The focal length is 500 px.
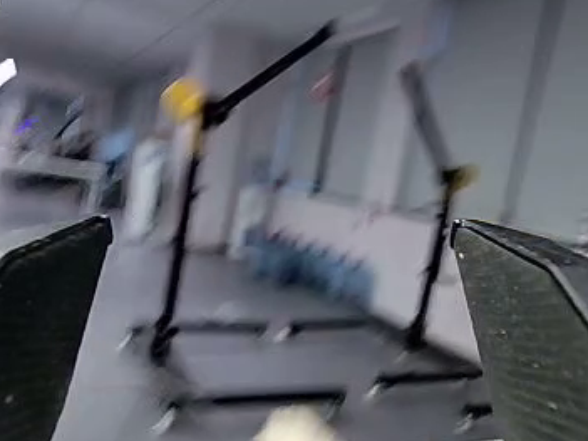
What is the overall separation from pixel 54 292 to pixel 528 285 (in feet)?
0.228

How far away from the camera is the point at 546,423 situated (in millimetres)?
68

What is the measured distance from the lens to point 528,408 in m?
0.073

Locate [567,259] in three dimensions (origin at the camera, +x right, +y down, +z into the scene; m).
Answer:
(0.038, 0.005, 0.071)

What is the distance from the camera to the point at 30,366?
7.2 cm

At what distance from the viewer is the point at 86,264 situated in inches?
3.47

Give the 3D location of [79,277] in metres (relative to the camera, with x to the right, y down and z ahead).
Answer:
(-0.036, 0.009, 0.085)

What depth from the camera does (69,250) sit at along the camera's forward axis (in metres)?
0.081

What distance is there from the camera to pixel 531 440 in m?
0.072

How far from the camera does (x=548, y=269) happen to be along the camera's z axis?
0.069 metres

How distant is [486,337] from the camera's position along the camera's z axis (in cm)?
8.7

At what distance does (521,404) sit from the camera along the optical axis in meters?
0.075

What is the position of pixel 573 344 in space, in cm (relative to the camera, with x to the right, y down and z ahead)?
(3.4, 1.5, 6.3)
